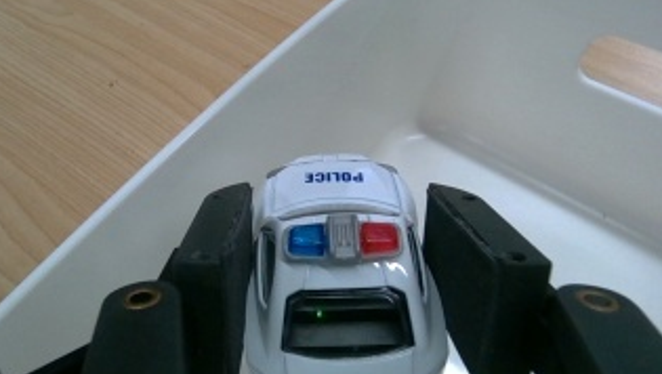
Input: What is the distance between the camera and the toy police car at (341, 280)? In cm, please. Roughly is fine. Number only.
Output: 8
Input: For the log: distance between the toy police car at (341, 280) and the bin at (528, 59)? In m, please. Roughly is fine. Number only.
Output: 0.14
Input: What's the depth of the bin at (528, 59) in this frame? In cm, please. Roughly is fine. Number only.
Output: 18
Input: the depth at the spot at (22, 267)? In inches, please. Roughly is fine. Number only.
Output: 8
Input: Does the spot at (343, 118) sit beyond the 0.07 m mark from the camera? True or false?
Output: true
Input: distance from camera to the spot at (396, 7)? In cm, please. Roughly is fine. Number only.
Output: 16
